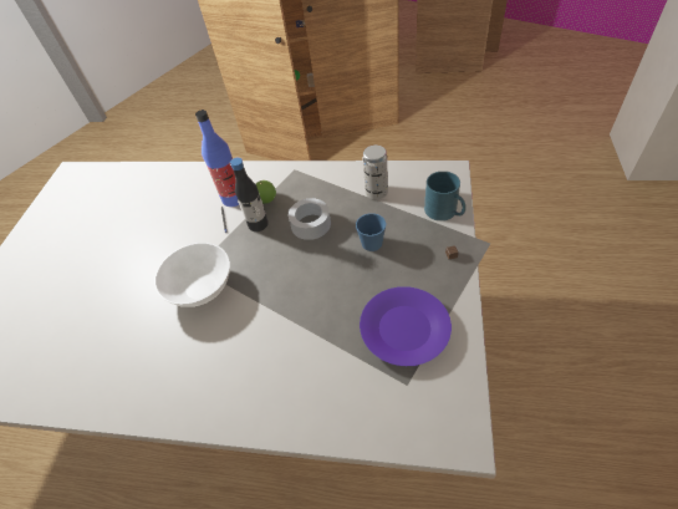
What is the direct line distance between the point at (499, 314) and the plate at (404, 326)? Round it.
Around 3 ft.
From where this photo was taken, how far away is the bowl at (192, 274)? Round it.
Around 4 ft.
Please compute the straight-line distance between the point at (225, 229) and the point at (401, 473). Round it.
Around 3 ft.
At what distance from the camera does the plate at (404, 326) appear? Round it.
Around 3 ft.
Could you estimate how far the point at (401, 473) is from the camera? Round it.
Around 5 ft.
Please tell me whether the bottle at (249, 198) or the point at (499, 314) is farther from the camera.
The point at (499, 314).
